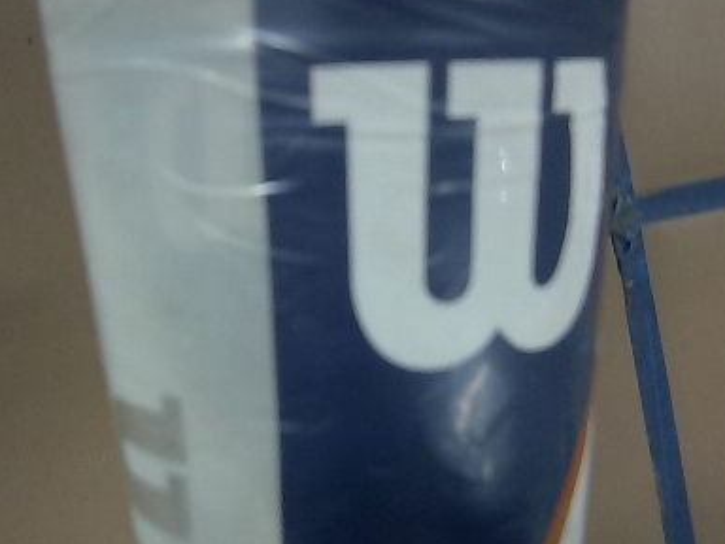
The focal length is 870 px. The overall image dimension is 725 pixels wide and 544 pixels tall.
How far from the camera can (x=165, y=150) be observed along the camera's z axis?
0.378ft

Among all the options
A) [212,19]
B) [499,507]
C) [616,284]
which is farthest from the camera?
[616,284]

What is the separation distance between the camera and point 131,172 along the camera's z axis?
116 mm

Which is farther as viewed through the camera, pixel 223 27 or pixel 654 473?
pixel 654 473

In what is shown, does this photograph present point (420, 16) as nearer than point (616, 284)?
Yes

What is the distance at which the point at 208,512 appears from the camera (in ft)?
0.385

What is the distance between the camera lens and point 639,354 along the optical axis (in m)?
0.277

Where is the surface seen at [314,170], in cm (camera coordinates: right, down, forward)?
(-0.6, -1.3, 11.6)

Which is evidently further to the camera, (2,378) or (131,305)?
(2,378)

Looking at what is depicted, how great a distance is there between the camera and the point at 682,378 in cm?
28.0

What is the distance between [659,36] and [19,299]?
0.675ft

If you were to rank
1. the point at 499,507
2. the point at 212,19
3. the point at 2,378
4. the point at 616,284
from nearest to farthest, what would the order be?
the point at 212,19
the point at 499,507
the point at 2,378
the point at 616,284

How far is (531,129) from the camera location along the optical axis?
0.132 meters

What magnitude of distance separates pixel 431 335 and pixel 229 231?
3.3 cm

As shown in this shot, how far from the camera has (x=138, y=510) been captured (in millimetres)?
126

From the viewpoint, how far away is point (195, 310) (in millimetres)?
116

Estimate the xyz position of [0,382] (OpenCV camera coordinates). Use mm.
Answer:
(-98, 30, 230)

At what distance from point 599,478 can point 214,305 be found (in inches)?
7.57

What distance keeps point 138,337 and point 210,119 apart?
3.1cm

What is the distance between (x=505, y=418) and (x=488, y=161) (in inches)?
1.53

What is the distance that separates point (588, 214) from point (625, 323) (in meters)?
0.124

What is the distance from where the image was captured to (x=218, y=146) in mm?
114

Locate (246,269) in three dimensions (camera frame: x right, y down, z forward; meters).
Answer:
(-0.015, 0.000, 0.115)
